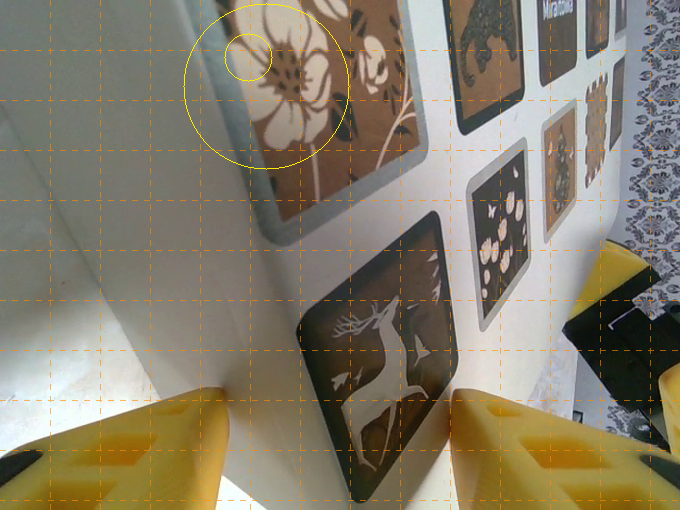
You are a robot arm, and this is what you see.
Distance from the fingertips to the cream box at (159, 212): 5.7 cm.
